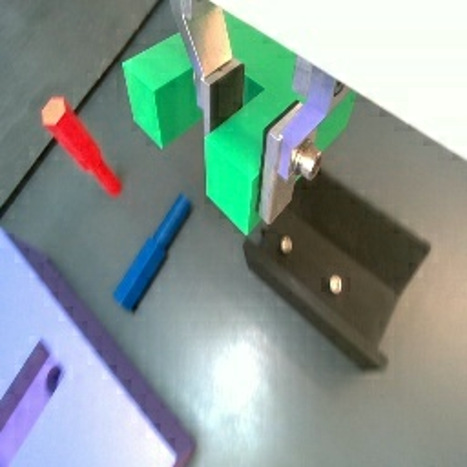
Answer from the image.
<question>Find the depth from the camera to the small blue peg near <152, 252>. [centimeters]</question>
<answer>27.3 centimeters.</answer>
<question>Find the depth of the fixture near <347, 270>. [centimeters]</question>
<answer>25.4 centimeters.</answer>
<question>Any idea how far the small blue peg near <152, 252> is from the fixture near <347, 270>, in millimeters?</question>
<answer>180 millimeters.</answer>
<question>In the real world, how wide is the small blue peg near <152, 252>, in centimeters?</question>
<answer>2.3 centimeters.</answer>
